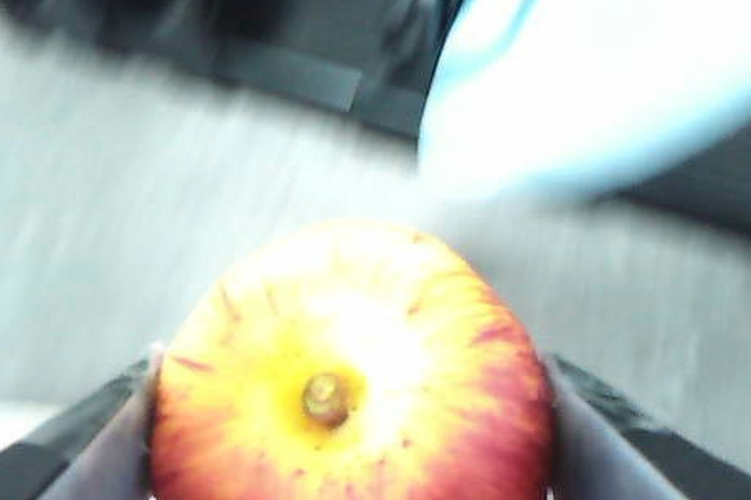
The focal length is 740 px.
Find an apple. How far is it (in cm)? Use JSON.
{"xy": [357, 396], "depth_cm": 10.5}
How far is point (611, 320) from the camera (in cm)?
21.0
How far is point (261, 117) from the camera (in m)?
0.251
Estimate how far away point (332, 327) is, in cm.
11.1
